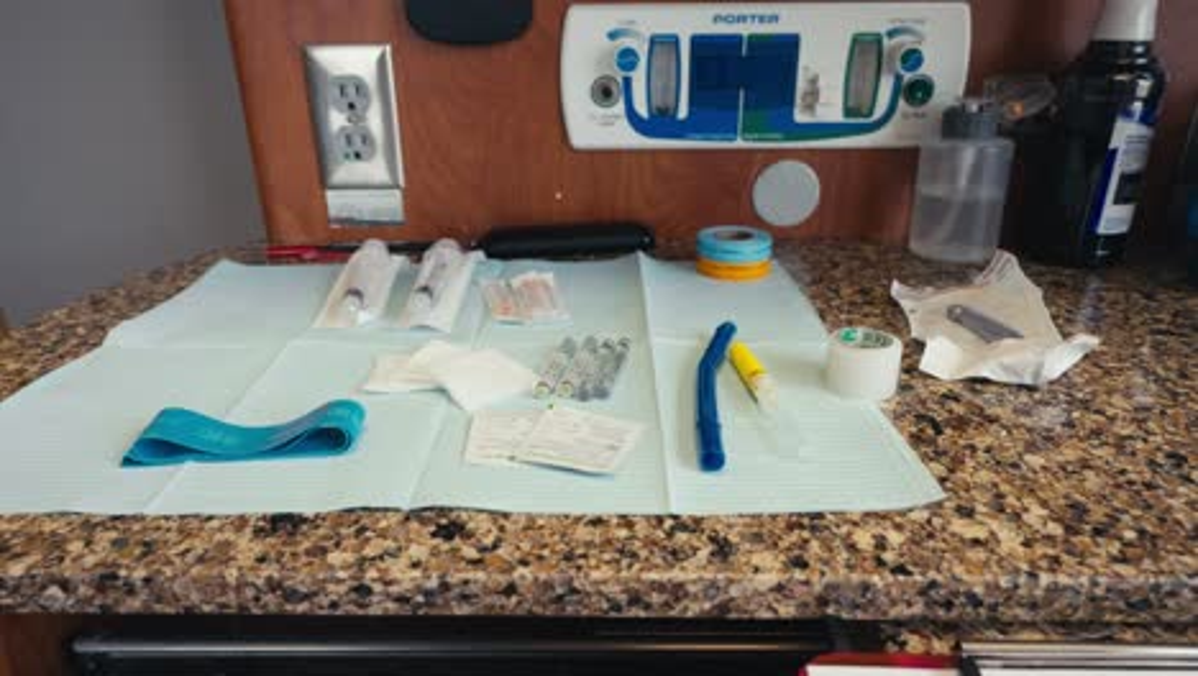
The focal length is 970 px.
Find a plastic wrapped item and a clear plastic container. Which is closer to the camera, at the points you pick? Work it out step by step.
Plastic wrapped item: at (362, 288), depth ~ 68.9 cm
Clear plastic container: at (961, 188), depth ~ 78.1 cm
Compare the depths: 68.9 < 78.1
Closer to the camera: plastic wrapped item
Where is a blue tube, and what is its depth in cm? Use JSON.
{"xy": [710, 400], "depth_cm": 54.3}
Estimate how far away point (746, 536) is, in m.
0.452
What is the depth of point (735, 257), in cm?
73.4
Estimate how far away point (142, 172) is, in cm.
103.0
